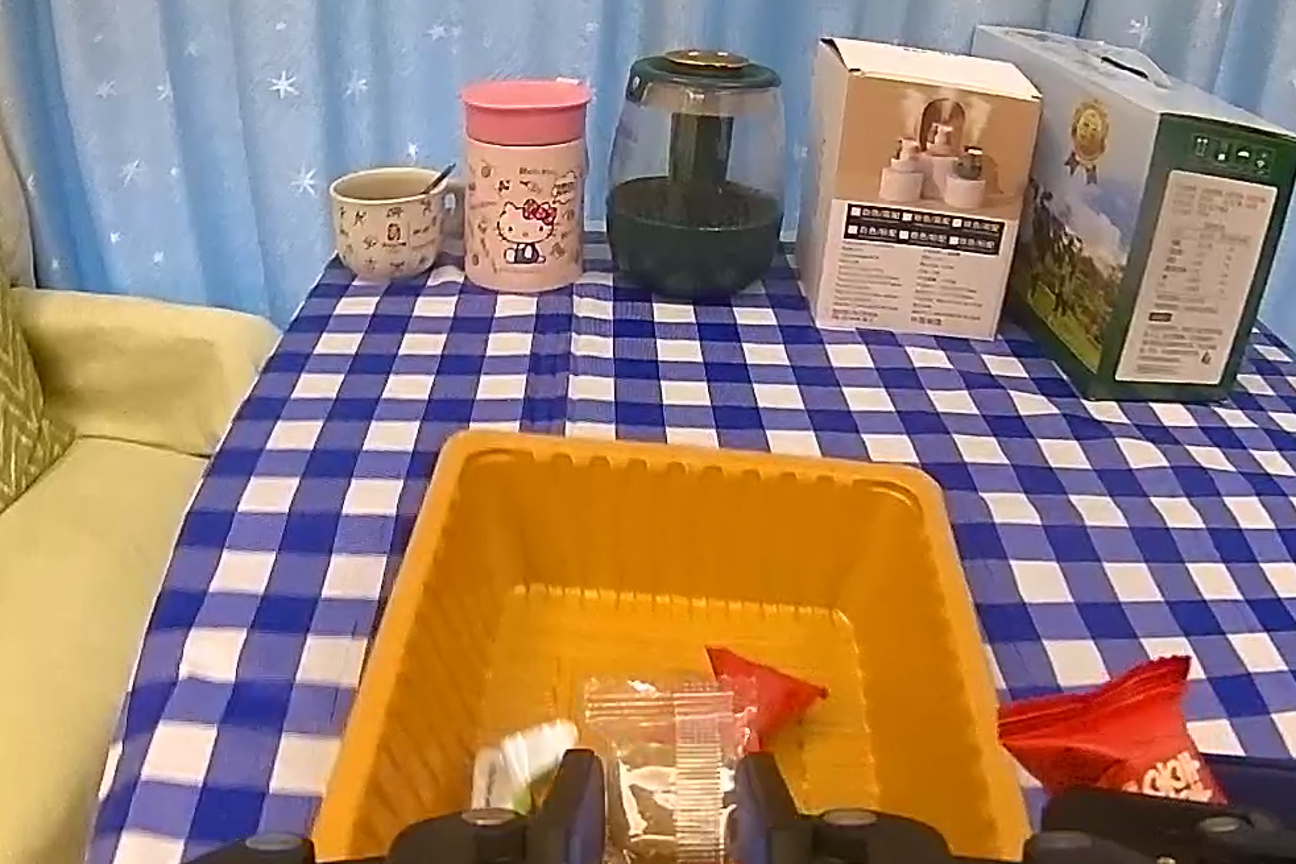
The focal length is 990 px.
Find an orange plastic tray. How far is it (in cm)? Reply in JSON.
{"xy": [943, 570], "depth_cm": 38.1}
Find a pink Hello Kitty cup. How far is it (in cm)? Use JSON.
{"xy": [522, 189], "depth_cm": 64.4}
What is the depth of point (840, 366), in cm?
62.8
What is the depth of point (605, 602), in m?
0.44
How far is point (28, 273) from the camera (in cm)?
107.4
